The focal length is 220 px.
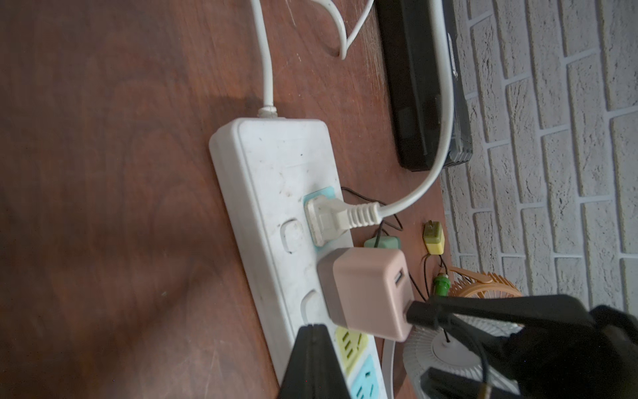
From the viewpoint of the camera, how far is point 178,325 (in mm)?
100

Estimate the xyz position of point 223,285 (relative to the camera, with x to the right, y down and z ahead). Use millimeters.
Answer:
(-48, 41, 117)

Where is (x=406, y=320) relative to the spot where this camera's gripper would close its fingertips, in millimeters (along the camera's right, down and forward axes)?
(49, 9, 24)

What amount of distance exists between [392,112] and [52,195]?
36.0 centimetres

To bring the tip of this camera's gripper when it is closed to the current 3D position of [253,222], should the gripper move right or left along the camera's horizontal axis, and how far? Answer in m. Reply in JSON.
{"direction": "left", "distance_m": 0.031}

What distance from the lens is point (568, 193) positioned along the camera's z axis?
1.616 feet

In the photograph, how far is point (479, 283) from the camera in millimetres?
432

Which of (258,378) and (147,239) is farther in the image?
(258,378)

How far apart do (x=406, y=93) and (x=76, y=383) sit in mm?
386

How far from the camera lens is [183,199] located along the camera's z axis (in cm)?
10.5

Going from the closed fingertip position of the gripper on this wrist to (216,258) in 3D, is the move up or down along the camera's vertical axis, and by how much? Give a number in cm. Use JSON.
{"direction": "up", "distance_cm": 2.3}

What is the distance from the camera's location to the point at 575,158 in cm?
47.6

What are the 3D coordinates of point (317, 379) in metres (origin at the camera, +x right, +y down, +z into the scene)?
(0.001, 0.050, 0.067)

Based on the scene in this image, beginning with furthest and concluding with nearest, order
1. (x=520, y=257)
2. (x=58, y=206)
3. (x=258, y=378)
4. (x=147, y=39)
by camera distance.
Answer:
(x=520, y=257)
(x=258, y=378)
(x=147, y=39)
(x=58, y=206)

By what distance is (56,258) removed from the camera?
0.246ft

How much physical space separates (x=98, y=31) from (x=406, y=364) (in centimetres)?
34.6

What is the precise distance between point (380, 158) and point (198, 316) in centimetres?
24.9

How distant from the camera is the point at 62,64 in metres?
0.079

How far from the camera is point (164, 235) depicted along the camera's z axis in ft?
0.324

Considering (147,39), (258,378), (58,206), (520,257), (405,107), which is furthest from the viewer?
(520,257)

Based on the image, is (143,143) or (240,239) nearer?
(143,143)

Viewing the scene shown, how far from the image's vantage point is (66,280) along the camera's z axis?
0.250 ft

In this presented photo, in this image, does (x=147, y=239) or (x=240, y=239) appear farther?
(x=240, y=239)

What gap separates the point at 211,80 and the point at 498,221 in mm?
715

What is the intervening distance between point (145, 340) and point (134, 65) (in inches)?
4.26

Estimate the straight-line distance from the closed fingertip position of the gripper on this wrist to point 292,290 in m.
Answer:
0.029

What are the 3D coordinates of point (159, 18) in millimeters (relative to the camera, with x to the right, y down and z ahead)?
(-72, -80, 103)
